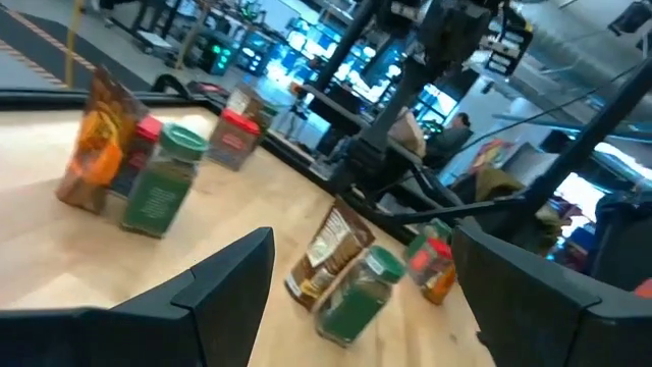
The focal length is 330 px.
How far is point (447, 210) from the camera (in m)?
0.745
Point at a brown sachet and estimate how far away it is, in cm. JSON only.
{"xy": [342, 238], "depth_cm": 35.3}
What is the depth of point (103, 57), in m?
3.113
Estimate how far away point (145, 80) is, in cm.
325.3
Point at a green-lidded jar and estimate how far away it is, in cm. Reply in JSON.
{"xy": [166, 177], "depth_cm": 29.5}
